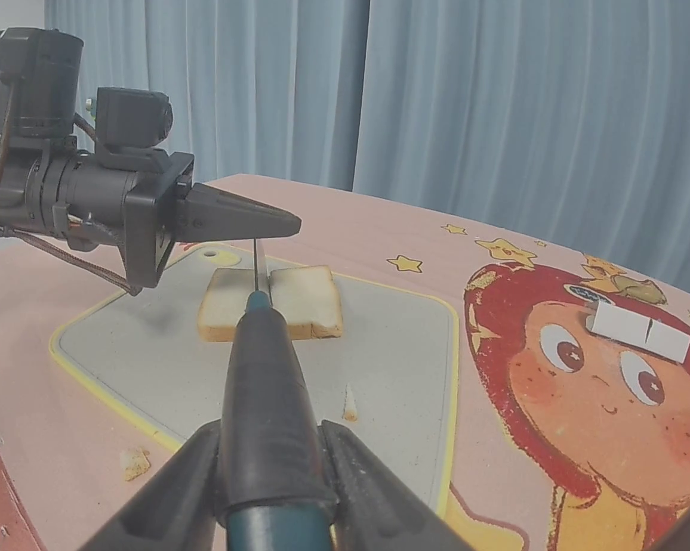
Prompt: In this image, which is closer: the bread at column 302, row 297 or the spot at column 85, row 481? Tell me briefly.
Response: The spot at column 85, row 481 is in front.

Prompt: Out of the spot at column 393, row 279 and the spot at column 145, row 456, which one is the farther away? Tell me briefly.
Response: the spot at column 393, row 279

Prompt: The spot at column 96, row 397 is how far from the camera? Tell me briefly.
Response: It's about 13.1 centimeters away.

Prompt: distance camera the spot at column 80, row 402
Tell me briefly.
Response: Depth: 12.5 centimeters.

Prompt: What distance is the spot at column 135, row 222 from the camera at? Tell me briefly.
Response: Roughly 11.6 centimeters.

Prompt: camera to the spot at column 271, row 396 distance pls
Tell me briefly.
Response: 7.3 centimeters or so.

